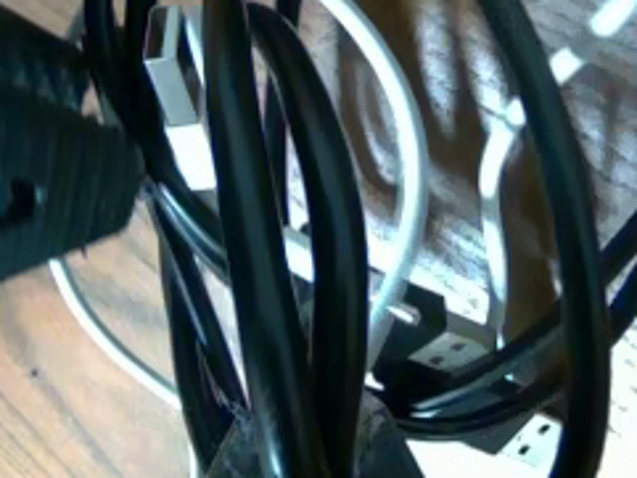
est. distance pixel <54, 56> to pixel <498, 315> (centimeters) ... 9.9
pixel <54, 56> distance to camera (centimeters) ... 13.3
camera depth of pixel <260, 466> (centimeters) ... 8.0
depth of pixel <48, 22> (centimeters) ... 22.0
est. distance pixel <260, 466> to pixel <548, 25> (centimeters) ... 10.6
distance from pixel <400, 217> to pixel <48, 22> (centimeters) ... 11.0
